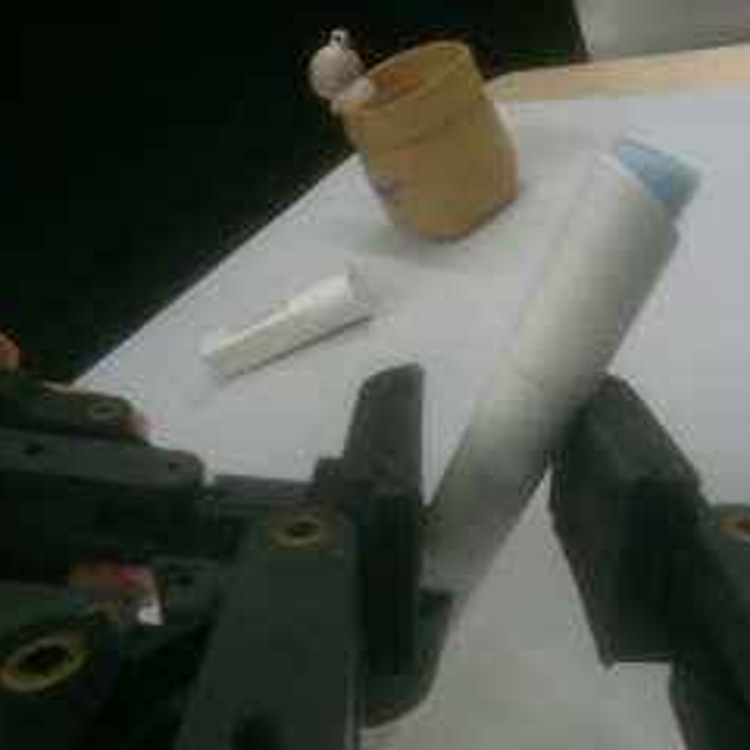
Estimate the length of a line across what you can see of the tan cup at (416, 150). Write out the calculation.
Real span ≈ 7.0 cm
Opposite edges: (367, 172), (496, 116)
Apparent span = √((496 − 367)² + (172 − 116)²) = 141 px
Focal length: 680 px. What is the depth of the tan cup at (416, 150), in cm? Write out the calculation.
Depth = focal length × real span ÷ apparent span = 680 × 7.0 ÷ 141 = 33.8 cm
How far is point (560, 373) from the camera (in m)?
0.08
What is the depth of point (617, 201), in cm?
7.3
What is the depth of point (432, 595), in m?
0.10
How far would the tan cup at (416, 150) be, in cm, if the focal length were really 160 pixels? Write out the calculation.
Depth = focal length × real span ÷ apparent span = 160 × 7.0 ÷ 141 = 7.9 cm
